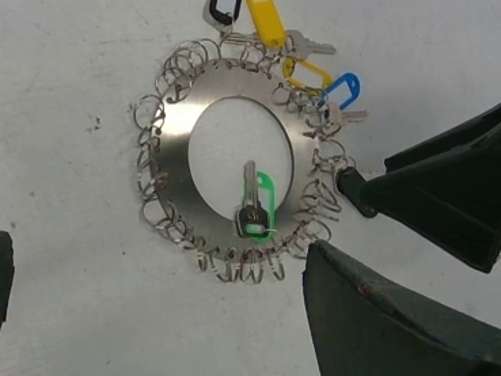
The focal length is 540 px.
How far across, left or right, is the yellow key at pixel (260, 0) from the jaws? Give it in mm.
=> 63 millimeters to the right
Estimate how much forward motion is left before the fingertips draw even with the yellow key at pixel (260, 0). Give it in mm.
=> 268 millimeters
